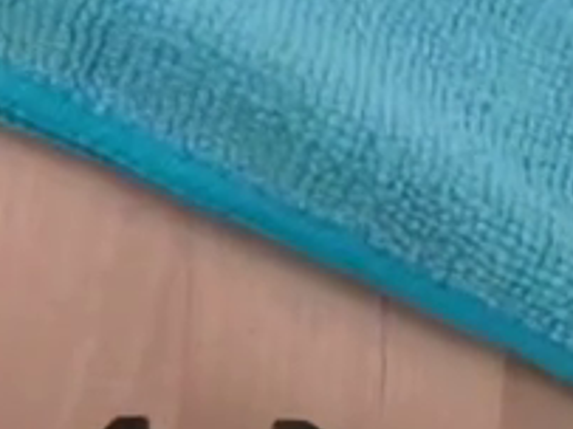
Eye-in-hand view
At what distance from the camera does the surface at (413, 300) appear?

I'd estimate 5.3 inches.

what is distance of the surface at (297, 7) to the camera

5.4 inches or so.

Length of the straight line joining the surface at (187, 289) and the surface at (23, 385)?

Looks like 1.1 inches.

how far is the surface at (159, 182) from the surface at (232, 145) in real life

About 0.5 inches apart.

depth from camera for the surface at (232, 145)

It's 5.1 inches away.

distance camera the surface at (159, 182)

The depth is 5.1 inches.

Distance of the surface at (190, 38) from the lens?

The camera is 5.2 inches from the surface at (190, 38).

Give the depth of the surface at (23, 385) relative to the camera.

It's about 4.9 inches away.

